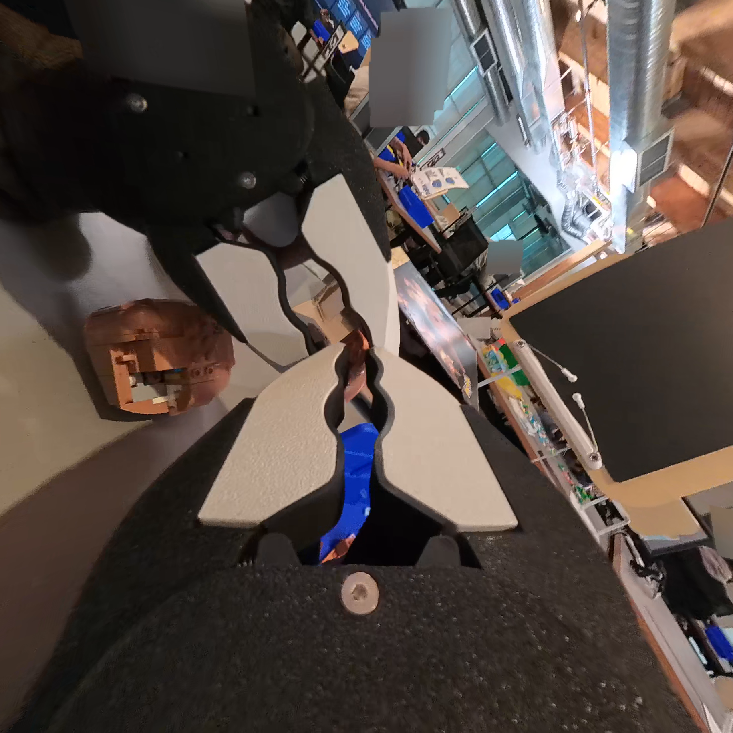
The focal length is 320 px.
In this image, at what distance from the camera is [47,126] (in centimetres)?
14.2

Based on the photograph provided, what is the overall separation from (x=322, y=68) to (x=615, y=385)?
2844 mm

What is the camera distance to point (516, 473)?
75mm

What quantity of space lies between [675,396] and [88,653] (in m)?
0.607

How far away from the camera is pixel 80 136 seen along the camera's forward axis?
14.6 cm

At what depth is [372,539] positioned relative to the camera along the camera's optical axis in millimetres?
234

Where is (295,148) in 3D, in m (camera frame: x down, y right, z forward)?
(-0.083, -0.027, 0.124)

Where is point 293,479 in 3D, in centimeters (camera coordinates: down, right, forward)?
(2.5, -1.6, 7.1)

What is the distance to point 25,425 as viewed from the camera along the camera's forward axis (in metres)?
0.151

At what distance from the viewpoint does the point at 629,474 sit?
0.439 meters

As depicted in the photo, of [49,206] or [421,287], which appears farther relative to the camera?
[421,287]

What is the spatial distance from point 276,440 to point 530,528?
0.194 feet

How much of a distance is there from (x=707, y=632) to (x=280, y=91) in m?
4.791

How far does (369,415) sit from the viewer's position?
1.254 ft

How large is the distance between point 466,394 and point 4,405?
422 mm

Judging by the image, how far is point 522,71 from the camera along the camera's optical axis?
5.075 m

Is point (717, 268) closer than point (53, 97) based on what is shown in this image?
No

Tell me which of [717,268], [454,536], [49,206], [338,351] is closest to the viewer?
[454,536]

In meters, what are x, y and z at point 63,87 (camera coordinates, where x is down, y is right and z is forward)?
(-0.120, -0.131, 0.138)

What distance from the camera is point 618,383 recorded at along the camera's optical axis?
18.59 inches

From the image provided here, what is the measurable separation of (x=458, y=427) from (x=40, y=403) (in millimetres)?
203

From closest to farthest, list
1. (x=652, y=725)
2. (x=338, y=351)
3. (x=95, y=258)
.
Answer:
(x=652, y=725)
(x=338, y=351)
(x=95, y=258)

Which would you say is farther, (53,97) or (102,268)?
(102,268)
